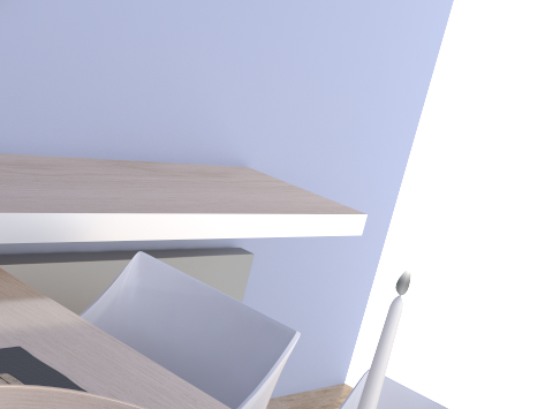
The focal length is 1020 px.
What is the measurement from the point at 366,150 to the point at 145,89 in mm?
1098

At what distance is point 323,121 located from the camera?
3337mm

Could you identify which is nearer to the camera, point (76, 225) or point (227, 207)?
point (76, 225)

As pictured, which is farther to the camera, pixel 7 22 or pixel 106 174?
pixel 106 174

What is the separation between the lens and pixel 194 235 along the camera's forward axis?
2332 millimetres

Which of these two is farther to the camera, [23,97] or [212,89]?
[212,89]

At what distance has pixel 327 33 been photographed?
10.5 feet

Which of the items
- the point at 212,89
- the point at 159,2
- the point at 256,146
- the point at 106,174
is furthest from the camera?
the point at 256,146

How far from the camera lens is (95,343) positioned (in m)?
1.71

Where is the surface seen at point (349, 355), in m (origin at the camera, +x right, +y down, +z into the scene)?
(0.30, 0.58, 3.93)

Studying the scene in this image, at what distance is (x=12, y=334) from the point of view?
1656 mm

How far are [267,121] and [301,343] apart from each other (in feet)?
3.03

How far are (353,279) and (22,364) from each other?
2337mm

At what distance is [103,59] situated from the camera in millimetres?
2570

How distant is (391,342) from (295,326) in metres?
2.34

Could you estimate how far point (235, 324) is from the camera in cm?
196

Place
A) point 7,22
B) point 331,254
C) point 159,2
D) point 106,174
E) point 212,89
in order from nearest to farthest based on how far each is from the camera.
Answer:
point 7,22
point 106,174
point 159,2
point 212,89
point 331,254

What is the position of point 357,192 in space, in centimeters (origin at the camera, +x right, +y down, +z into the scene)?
(30, -4, 362)

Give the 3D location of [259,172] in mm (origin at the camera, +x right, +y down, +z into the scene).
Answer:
(-39, -97, 3090)

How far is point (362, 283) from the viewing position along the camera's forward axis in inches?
151

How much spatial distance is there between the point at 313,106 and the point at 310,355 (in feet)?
3.19

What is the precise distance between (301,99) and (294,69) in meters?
0.11

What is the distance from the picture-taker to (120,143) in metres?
2.70
